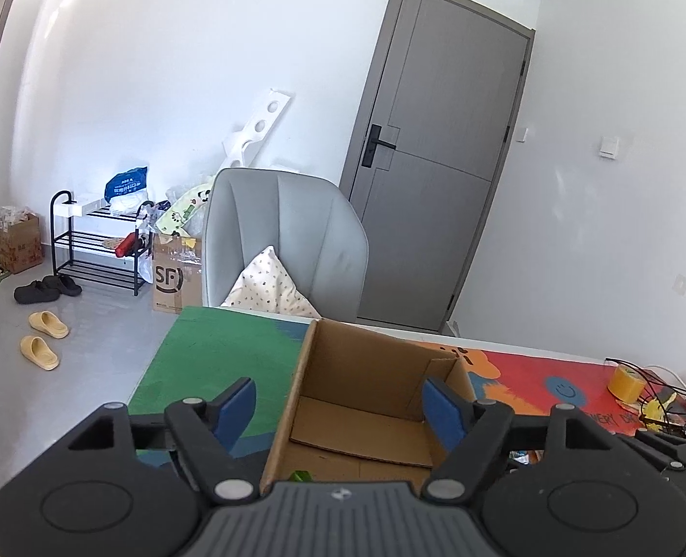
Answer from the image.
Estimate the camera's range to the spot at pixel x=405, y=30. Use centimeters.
154.9 cm
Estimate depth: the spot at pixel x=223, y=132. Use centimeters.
168.9 cm
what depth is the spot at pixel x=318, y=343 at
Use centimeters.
35.0 cm
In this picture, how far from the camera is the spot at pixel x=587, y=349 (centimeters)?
106.5 cm
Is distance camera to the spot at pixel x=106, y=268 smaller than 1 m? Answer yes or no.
no
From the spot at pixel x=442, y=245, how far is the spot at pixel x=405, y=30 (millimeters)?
1239 mm
